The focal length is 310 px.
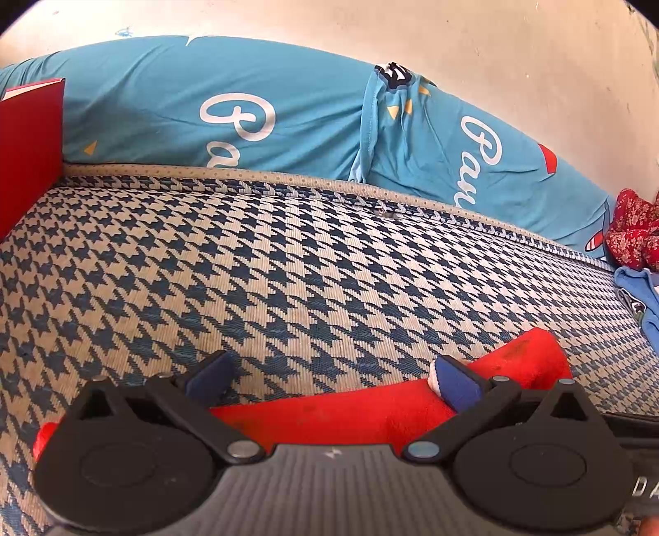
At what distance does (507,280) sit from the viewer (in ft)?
0.950

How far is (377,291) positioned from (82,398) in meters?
0.189

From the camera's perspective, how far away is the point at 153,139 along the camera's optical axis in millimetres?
267

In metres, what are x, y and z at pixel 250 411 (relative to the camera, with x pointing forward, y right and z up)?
(0.114, -0.033, -0.051)

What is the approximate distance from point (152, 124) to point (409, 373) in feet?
1.137

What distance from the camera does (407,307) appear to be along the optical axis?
21.3cm

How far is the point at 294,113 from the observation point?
299mm

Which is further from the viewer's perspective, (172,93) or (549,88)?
(549,88)

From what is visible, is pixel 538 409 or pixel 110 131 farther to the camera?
pixel 110 131

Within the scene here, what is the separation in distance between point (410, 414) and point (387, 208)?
264 millimetres

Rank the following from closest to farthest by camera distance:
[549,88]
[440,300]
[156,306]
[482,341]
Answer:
[156,306] → [482,341] → [440,300] → [549,88]

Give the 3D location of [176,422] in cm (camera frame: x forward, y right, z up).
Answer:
(7.0, -4.2, -3.7)

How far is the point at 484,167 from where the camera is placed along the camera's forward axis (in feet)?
1.235

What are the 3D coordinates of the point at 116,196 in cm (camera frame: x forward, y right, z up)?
(23.7, -21.3, 8.9)

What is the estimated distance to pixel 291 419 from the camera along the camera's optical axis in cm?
11.1

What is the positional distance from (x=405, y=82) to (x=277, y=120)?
16.4 centimetres

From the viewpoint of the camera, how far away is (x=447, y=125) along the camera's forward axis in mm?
342

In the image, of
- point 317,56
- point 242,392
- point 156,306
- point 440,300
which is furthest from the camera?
point 317,56

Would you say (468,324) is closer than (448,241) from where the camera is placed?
Yes

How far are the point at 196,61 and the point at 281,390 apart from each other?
0.346 meters

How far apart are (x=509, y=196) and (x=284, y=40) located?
40.1cm

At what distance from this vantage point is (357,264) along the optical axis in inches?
9.37

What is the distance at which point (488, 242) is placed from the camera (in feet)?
1.176
